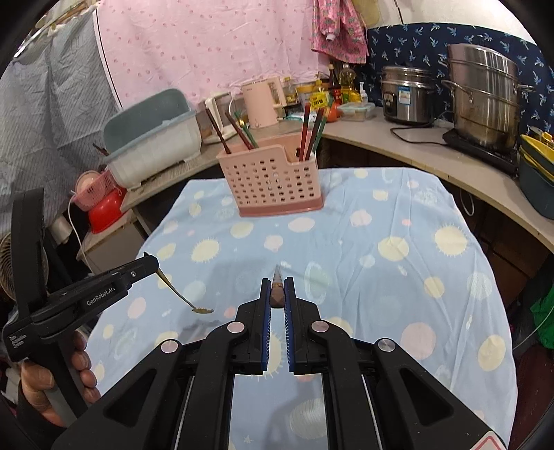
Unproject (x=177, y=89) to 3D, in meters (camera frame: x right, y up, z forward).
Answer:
(-0.411, 0.583, 0.661)

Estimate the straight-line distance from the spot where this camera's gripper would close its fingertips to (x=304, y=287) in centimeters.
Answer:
17.3

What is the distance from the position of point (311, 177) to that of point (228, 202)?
0.237 metres

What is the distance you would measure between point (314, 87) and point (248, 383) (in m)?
1.177

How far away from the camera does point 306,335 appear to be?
7.7 cm

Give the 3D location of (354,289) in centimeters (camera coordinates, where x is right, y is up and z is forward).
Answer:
(10.2, -7.6, 26.8)

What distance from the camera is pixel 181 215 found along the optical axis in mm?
524

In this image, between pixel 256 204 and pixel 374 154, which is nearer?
pixel 256 204

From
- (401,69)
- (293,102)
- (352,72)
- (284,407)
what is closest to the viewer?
(284,407)

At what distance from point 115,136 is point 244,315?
995mm

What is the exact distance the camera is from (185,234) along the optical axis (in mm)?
465

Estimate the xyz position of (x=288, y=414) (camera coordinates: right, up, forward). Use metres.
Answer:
(0.010, -0.190, 0.164)

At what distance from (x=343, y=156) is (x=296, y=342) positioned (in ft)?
3.132

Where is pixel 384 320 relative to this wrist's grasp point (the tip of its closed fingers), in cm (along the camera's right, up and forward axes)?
(12.7, -7.0, 9.3)

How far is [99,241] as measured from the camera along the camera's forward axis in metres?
0.633

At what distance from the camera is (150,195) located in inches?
24.39

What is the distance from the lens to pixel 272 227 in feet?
1.346

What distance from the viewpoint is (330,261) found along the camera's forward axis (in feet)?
1.037

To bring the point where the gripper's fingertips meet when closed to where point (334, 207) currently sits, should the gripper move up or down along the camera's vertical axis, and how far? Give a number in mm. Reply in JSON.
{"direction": "up", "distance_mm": 87}

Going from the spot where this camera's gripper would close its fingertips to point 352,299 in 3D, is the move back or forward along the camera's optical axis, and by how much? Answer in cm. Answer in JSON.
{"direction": "forward", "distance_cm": 12.9}

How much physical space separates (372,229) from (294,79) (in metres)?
1.111

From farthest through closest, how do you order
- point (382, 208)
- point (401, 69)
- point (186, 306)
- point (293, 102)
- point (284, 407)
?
point (293, 102) > point (401, 69) > point (382, 208) > point (186, 306) > point (284, 407)

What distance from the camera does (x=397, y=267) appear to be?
269 mm

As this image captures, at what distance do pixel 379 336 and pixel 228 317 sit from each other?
201 millimetres

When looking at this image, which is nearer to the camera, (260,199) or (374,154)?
(260,199)

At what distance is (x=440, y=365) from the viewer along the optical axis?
153mm

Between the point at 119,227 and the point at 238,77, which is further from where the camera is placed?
the point at 238,77
